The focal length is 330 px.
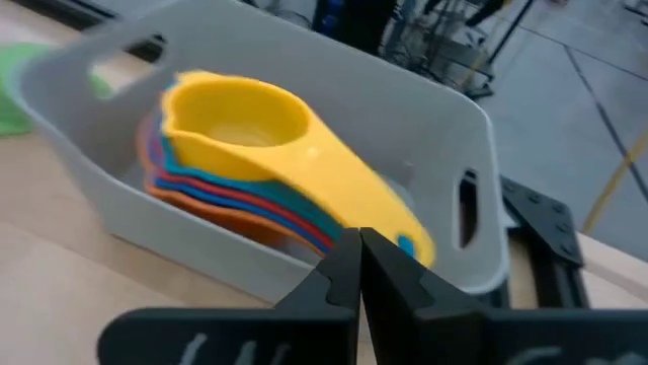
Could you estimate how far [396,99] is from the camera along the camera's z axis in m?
0.214

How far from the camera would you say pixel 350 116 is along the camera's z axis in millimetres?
230

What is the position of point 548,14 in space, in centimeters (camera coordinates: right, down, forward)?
(259.1, -196.2, 376.7)

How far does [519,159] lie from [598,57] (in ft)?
9.326

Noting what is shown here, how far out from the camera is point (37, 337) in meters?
0.128

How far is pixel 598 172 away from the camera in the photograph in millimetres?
2190

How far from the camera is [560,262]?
0.217 metres

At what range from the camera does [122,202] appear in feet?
0.432

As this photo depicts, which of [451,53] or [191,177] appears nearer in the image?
[191,177]

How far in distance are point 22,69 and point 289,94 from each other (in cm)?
9.6

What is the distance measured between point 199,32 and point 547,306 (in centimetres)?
27.6

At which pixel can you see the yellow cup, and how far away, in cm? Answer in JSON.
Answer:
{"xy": [239, 116], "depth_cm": 15.6}

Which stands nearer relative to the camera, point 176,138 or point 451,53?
point 176,138

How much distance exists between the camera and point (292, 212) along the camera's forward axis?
13.1cm

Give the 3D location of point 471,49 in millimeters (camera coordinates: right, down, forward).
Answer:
(1289, -1186, 2873)

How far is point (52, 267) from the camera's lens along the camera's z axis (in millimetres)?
146

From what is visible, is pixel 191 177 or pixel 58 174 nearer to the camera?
pixel 191 177

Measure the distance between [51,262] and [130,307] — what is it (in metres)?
0.043
